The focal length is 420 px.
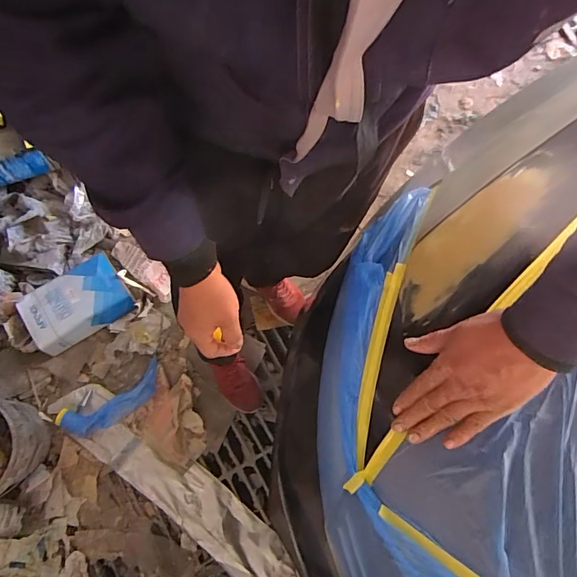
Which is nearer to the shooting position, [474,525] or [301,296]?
[474,525]

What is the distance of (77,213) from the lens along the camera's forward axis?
118.6 centimetres

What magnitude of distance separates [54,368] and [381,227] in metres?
1.006

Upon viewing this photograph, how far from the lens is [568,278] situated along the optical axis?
1.272 feet

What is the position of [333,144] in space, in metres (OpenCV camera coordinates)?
(0.046, -0.153, 0.469)

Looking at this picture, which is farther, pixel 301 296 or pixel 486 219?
pixel 301 296

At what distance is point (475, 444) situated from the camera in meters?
0.500

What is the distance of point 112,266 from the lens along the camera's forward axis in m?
1.169

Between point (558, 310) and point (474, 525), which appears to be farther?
point (474, 525)

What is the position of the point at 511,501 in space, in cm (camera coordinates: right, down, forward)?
(24.5, 23.7, 47.3)

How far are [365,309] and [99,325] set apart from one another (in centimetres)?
87.9

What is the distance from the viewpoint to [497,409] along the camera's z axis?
46.7 centimetres

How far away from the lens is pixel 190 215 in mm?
476

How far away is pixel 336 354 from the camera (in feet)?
2.104

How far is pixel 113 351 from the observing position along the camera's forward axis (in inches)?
47.15

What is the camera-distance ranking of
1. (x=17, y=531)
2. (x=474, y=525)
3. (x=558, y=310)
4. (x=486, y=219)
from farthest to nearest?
1. (x=17, y=531)
2. (x=486, y=219)
3. (x=474, y=525)
4. (x=558, y=310)

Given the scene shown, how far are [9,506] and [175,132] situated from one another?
1103 mm

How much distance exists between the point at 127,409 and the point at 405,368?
852 mm

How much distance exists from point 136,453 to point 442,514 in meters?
0.903

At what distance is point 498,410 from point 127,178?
1.488ft

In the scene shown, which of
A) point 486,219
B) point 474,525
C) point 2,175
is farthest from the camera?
point 2,175

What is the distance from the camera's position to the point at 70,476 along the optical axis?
42.85 inches

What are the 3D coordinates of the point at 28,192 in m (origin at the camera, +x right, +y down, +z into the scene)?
(-0.768, -0.281, 1.181)
